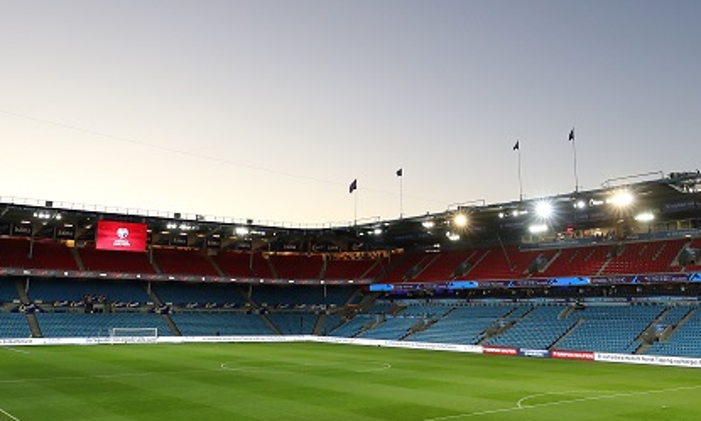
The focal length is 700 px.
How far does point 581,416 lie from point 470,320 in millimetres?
41659

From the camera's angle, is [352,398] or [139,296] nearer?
[352,398]

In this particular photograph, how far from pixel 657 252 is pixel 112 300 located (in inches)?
2220

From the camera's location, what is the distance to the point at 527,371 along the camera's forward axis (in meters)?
46.3

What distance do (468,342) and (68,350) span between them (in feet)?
113

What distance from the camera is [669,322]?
54.8 m

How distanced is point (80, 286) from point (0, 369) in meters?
35.3

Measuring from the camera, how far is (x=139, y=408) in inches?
1210

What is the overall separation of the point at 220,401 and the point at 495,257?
2040 inches

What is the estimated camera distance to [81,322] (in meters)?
72.0

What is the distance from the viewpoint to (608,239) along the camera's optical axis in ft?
225

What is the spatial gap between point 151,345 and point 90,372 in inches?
904

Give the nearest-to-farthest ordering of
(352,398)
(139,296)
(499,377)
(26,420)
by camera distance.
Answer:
(26,420) < (352,398) < (499,377) < (139,296)

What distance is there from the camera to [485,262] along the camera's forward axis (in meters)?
79.0

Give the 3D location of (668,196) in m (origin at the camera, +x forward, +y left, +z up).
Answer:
(61.61, -28.18, 1.28)

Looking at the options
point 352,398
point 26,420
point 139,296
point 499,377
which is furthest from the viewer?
point 139,296

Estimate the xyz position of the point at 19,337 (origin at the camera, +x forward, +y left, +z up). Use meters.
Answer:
(65.04, 29.84, -11.32)

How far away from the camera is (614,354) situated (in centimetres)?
5238

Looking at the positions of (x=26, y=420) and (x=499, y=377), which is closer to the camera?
(x=26, y=420)

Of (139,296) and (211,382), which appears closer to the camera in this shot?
(211,382)

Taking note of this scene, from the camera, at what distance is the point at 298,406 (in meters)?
31.8

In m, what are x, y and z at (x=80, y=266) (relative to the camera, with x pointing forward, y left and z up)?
(79.25, 29.89, -6.03)

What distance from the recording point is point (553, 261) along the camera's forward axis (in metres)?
71.7
